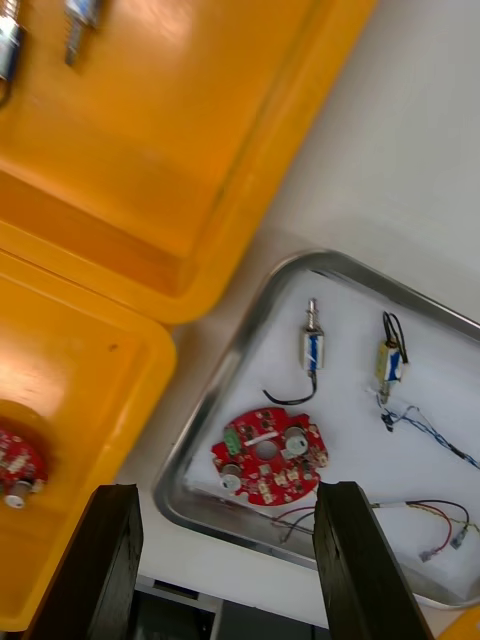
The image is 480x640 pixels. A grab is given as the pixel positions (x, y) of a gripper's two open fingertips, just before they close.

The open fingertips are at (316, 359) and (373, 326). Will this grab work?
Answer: No

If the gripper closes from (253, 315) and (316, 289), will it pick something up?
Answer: No

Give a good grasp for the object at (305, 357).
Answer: [[285, 335], [333, 332]]

